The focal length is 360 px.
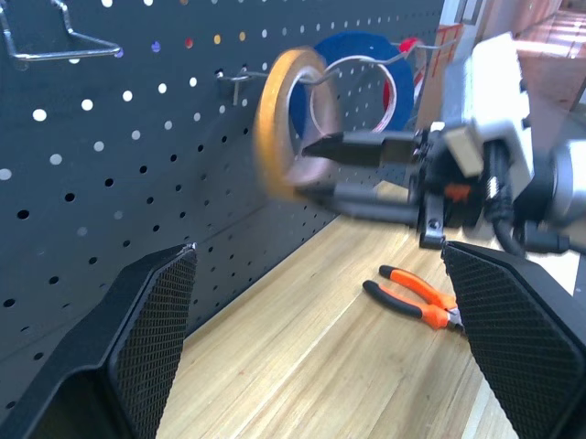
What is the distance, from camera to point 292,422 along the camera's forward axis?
0.922 ft

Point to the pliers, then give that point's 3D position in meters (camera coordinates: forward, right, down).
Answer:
(434,315), at (0.358, 0.140, 0.094)

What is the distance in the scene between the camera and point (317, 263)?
0.431 metres

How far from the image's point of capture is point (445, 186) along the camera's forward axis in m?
0.193

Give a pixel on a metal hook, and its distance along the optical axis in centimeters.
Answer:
(240, 78), 25.0 centimeters

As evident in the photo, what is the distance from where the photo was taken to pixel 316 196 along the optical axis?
219 millimetres

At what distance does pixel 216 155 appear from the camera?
27.7 centimetres

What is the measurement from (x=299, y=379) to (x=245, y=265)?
123 millimetres

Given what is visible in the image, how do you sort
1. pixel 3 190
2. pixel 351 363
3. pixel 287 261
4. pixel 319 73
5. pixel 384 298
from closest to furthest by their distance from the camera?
pixel 3 190
pixel 319 73
pixel 351 363
pixel 384 298
pixel 287 261

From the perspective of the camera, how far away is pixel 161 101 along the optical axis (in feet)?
0.724

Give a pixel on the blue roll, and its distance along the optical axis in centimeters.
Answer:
(361, 48), 30.1 centimeters

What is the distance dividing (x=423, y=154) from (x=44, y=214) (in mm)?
211

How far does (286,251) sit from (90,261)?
23.4cm

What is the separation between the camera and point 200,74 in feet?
0.774

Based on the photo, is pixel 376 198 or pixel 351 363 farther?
pixel 351 363

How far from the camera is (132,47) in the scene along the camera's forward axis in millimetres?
194

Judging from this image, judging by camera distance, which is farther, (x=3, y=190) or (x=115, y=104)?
(x=115, y=104)

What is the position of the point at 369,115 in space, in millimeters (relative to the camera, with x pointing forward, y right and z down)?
(457, 96, -135)

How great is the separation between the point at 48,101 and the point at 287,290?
28.2cm

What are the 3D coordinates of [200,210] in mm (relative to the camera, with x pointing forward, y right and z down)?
(287, -73, -9)
